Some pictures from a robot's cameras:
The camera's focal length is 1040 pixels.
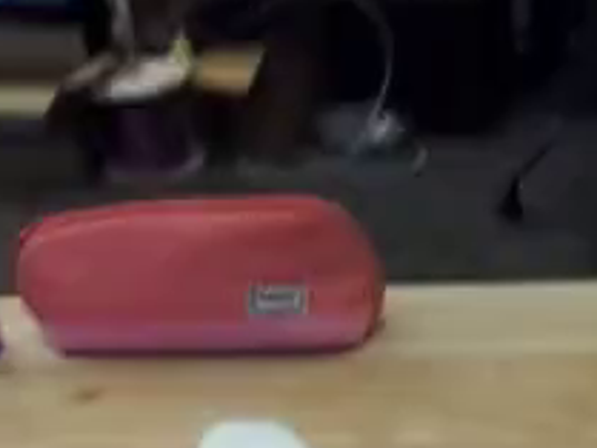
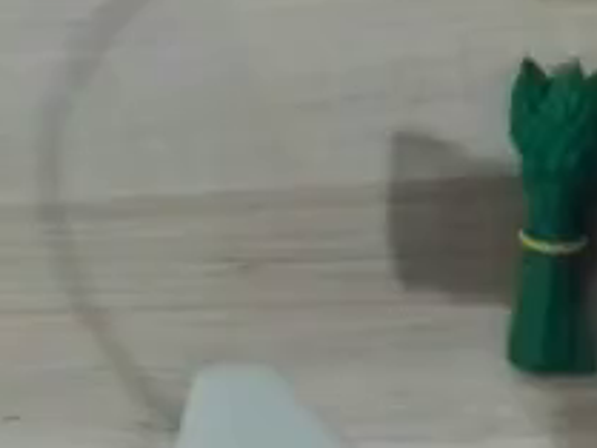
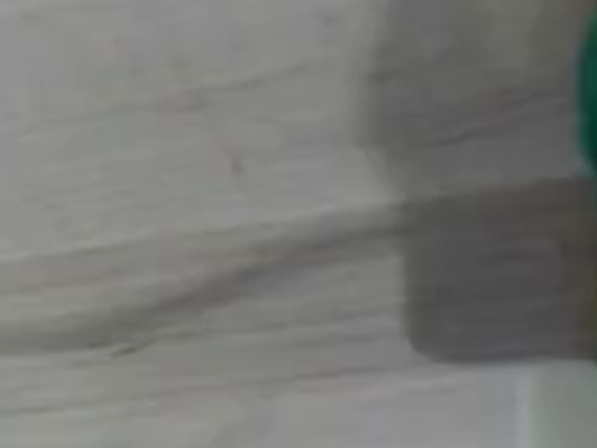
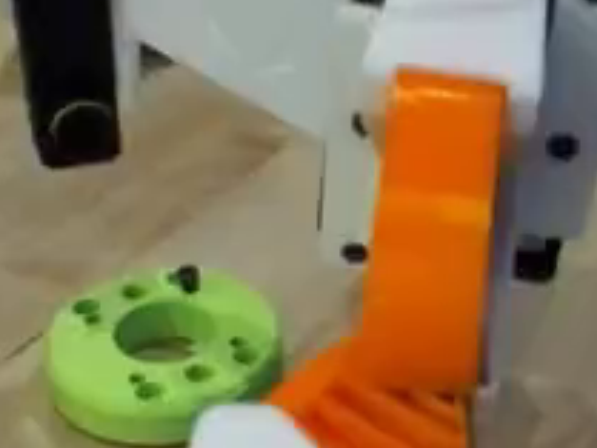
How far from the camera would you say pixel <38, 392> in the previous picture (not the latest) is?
approximately 21.8 cm
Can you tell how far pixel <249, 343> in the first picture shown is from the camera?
approximately 69.6 cm
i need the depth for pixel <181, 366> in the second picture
approximately 37.2 cm
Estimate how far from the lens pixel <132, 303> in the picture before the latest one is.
approximately 20.3 cm
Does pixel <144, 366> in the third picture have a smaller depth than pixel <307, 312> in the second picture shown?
yes
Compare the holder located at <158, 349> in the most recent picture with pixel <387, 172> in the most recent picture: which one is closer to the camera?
pixel <387, 172> in the most recent picture
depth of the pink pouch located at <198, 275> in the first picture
approximately 68.5 cm
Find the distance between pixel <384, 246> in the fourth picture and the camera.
approximately 16.1 cm
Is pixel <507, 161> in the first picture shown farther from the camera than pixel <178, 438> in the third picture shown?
yes
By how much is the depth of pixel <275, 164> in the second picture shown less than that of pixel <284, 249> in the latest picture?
13.5 cm
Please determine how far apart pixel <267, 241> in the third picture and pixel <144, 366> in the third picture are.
approximately 4.0 cm
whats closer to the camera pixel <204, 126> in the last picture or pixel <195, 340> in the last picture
pixel <195, 340> in the last picture
